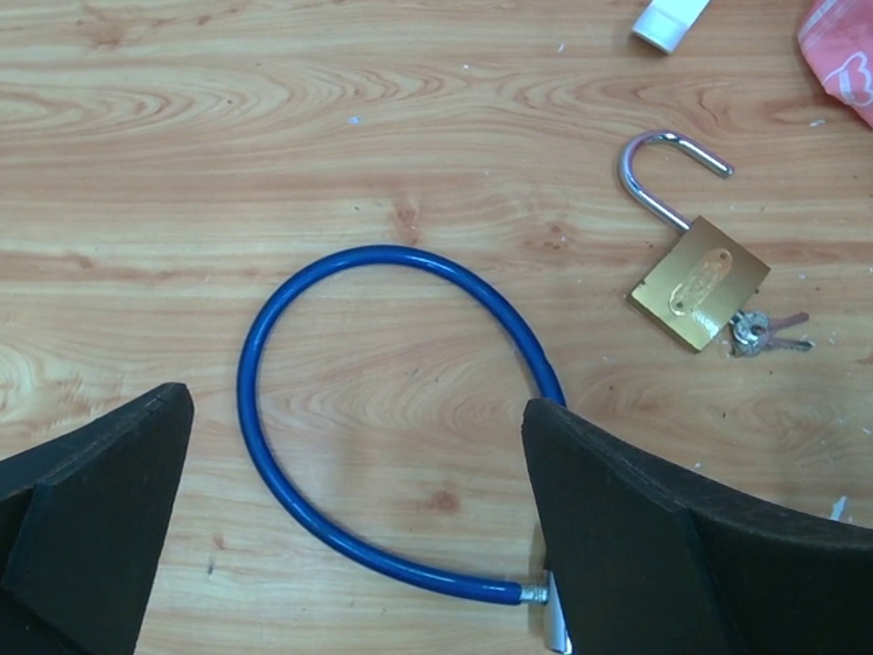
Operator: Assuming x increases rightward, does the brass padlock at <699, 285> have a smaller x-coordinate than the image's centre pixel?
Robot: No
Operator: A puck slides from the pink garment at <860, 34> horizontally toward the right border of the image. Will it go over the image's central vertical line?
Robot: No
